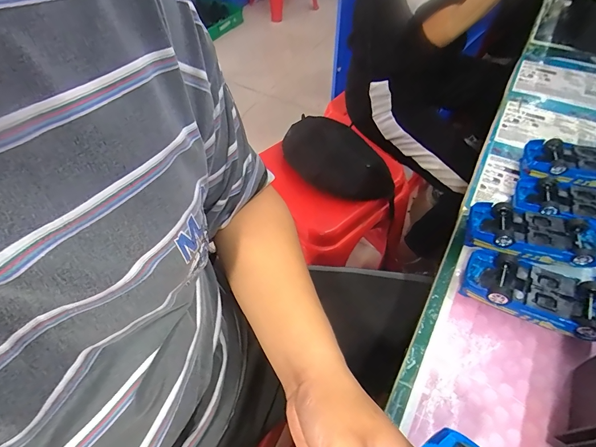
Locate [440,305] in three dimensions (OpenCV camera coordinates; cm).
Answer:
(15.0, 8.7, 35.4)

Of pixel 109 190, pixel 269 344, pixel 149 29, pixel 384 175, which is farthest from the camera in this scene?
pixel 384 175

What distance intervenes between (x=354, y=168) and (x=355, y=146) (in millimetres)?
49

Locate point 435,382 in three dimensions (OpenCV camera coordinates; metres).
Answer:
(0.126, 0.148, 0.309)

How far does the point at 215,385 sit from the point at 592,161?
1.737ft

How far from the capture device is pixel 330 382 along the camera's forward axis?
0.24m

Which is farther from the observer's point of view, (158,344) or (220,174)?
(220,174)

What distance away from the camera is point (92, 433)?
0.23 meters

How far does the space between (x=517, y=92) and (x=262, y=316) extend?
58.3cm

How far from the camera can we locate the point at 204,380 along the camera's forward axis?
304 mm

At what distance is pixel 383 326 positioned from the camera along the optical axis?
1.496 ft

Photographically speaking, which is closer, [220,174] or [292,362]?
[292,362]

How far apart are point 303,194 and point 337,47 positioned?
3.535ft

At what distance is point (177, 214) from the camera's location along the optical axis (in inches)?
9.68

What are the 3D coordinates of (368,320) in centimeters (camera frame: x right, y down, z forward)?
(9.9, 13.6, 46.9)

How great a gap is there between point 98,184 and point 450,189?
81.4 cm

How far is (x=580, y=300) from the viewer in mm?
320

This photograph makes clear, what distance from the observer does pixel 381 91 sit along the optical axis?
86.9 cm

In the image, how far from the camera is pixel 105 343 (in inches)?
9.22

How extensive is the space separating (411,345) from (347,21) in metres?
1.44

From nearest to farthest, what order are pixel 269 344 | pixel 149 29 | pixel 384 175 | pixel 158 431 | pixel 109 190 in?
pixel 109 190
pixel 149 29
pixel 158 431
pixel 269 344
pixel 384 175

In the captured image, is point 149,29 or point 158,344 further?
point 158,344

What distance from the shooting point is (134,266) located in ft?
0.71
